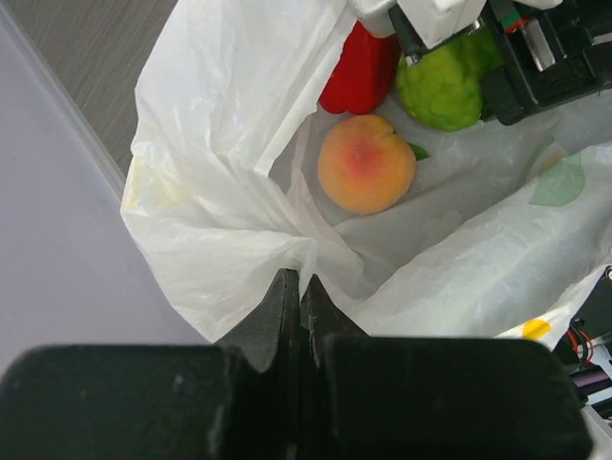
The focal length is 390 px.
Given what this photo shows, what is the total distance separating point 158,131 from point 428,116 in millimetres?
177

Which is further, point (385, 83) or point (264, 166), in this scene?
point (385, 83)

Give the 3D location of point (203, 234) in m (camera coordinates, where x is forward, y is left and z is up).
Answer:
(0.147, 0.039, -0.002)

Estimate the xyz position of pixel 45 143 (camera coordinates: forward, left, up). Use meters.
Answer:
(0.492, 0.332, 0.110)

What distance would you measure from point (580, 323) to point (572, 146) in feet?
0.42

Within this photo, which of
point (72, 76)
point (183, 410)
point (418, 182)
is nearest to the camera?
point (183, 410)

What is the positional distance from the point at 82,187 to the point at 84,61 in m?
0.15

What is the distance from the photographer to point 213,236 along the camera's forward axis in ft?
0.48

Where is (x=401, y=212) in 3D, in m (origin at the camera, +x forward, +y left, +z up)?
(0.325, -0.079, 0.015)

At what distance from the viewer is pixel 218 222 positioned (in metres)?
0.15

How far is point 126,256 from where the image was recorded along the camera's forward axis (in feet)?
1.58

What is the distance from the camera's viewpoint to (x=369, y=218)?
33.6 centimetres

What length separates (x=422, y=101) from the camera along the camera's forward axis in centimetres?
25.1

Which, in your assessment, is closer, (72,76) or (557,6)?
(557,6)

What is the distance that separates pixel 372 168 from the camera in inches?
10.65

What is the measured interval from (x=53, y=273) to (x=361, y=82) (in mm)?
362

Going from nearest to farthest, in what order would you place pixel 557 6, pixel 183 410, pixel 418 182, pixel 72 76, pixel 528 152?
pixel 183 410
pixel 557 6
pixel 528 152
pixel 418 182
pixel 72 76

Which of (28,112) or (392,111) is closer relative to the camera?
(392,111)

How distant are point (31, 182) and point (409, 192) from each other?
42.1 cm

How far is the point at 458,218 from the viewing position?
0.31 meters

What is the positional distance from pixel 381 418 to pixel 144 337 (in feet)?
1.51

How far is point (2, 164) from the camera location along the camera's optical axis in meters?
0.43

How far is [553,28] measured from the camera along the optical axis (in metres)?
0.14
